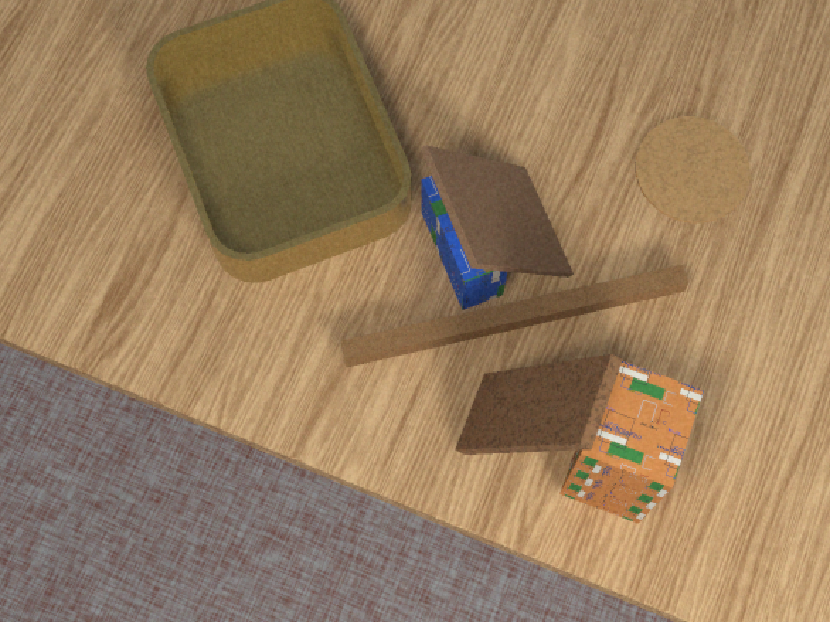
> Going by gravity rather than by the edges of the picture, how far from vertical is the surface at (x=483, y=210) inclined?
39 degrees
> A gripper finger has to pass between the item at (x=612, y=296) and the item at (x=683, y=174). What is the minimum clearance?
0.049 m
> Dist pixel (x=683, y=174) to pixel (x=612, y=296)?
0.142 m
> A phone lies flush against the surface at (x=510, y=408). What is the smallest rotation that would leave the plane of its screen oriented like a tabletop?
62 degrees
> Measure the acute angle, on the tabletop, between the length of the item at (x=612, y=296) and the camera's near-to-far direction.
78 degrees
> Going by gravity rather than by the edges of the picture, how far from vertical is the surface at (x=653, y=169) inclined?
90 degrees
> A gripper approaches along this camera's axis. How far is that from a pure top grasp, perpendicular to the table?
18 degrees
